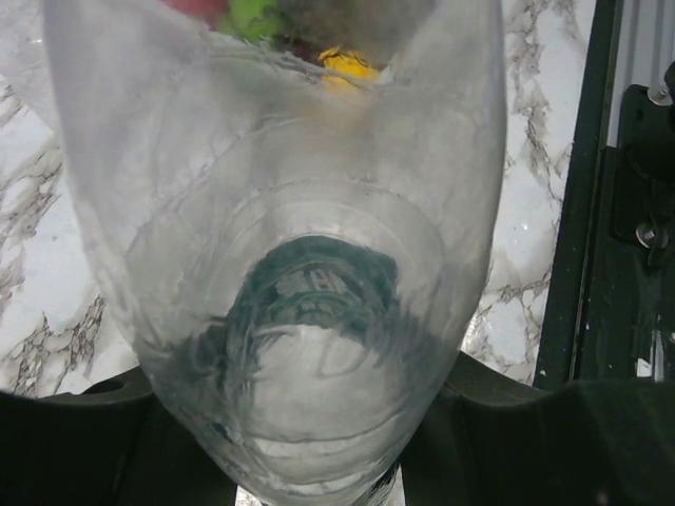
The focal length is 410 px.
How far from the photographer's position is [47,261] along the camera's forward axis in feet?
1.24

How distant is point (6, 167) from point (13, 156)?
0.043 ft

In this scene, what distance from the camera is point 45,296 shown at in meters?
0.36

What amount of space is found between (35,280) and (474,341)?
0.40 metres

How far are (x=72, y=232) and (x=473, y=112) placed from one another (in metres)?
0.42

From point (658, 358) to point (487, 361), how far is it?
15.1 cm

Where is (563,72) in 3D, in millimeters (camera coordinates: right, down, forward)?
(261, -217, 477)

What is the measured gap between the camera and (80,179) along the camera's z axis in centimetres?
39.6

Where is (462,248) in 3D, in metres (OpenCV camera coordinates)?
(0.115, -0.009, 0.390)

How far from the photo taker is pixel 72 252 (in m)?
0.38

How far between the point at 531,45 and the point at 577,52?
0.06 m

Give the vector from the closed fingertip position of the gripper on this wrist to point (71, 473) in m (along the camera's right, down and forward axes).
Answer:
(-0.026, 0.007, -0.100)

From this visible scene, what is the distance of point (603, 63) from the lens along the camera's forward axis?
0.49 metres

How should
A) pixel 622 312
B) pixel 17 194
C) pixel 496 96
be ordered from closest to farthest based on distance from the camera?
pixel 622 312 → pixel 17 194 → pixel 496 96

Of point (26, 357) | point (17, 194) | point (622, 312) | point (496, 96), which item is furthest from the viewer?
point (496, 96)

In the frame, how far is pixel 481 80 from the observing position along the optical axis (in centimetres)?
45.9

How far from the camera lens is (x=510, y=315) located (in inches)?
14.57

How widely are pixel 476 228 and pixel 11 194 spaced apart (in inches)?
17.95

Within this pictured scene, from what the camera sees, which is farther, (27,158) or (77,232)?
(27,158)

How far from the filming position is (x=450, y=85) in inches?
17.80

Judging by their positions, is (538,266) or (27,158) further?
(27,158)

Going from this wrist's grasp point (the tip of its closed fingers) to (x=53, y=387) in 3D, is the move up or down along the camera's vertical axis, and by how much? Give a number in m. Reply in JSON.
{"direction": "down", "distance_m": 0.088}

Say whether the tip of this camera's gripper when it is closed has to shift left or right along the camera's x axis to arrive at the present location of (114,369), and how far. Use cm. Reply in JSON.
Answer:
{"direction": "left", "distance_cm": 18.4}

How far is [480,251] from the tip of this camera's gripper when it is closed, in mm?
279

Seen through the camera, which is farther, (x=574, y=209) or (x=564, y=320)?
(x=574, y=209)

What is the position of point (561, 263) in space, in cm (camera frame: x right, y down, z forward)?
(21.3, 0.5, 39.5)

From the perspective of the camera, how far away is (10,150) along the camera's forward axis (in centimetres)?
41.9
